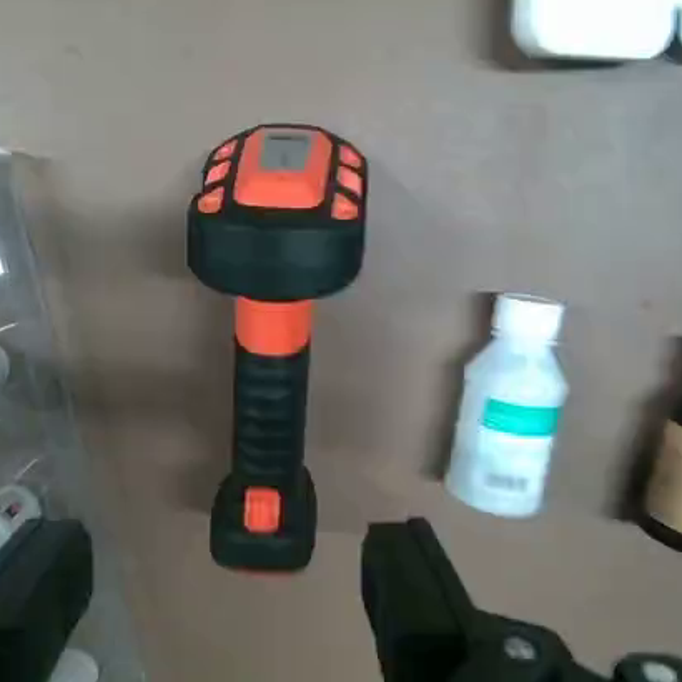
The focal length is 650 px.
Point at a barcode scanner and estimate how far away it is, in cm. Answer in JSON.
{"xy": [273, 343], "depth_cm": 25.2}
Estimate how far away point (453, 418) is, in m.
0.334
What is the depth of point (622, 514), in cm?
33.8
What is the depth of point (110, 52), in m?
0.307
